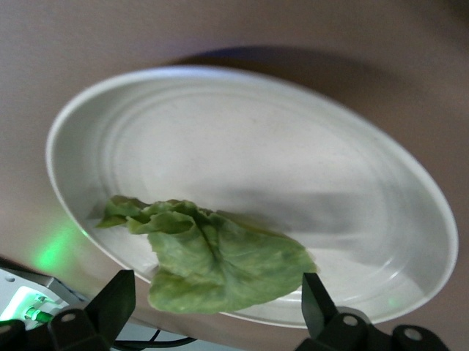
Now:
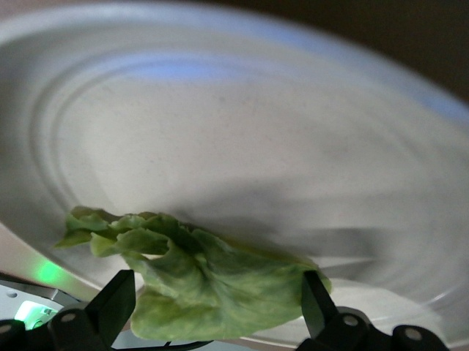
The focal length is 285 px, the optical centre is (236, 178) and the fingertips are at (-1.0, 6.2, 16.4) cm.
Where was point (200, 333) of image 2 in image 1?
[206, 306]
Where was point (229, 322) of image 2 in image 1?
[231, 298]
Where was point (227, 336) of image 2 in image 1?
[228, 309]
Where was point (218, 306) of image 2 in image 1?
[222, 284]
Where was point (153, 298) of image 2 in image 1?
[166, 276]
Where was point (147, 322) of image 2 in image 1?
[162, 295]
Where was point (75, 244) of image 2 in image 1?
[111, 226]
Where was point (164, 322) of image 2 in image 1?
[176, 295]
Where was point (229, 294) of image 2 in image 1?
[234, 273]
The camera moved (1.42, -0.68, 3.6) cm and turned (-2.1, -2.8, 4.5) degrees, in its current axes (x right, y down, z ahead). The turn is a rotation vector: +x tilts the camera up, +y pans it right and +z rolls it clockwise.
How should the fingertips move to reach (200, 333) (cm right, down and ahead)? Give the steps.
Match in image 1: (206, 306)
Lens distortion: small
Corrected for the turn = (206, 306) rotated by (2.1, 2.8, -4.5) degrees = (230, 295)
Parallax in y = 295 - 333 = -38 px
Pixels from centre = 295 - 178 = 117 px
Depth = (focal length · move down - pixels from centre · move ahead) / parallax = (285 · (-0.68) - 117 · 3.6) / (-38) = (-193.8 - 421.2) / (-38) = -615 / (-38) = 16.2 cm
Right of the camera = (x - centre x) · depth / focal length = (200 - 236) · 16.2 / 285 = -2.0 cm
Down from the camera = (y - centre y) · depth / focal length = (333 - 178) · 16.2 / 285 = 8.8 cm
Offset = (right, down, depth) - fingertips = (-2.0, 8.8, 16.2) - (-1.0, 6.2, 16.4) = (-1.0, 2.6, -0.2) cm
Between the fingers? no
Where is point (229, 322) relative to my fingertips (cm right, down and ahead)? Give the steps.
Match in image 1: (231, 298)
Lens distortion: small
Corrected for the turn = (231, 298) rotated by (2.1, 2.8, -4.5) degrees = (254, 285)
Parallax in y = 285 - 322 = -37 px
Pixels from centre = 285 - 178 = 107 px
Depth = (focal length · move down - pixels from centre · move ahead) / parallax = (285 · (-0.68) - 107 · 3.6) / (-37) = (-193.8 - 385.2) / (-37) = -579 / (-37) = 15.6 cm
Right of the camera = (x - centre x) · depth / focal length = (229 - 236) · 15.6 / 285 = -0.4 cm
Down from the camera = (y - centre y) · depth / focal length = (322 - 178) · 15.6 / 285 = 7.9 cm
Offset = (right, down, depth) - fingertips = (-0.4, 7.9, 15.6) - (-1.0, 6.2, 16.4) = (0.6, 1.7, -0.8) cm
Between the fingers? maybe
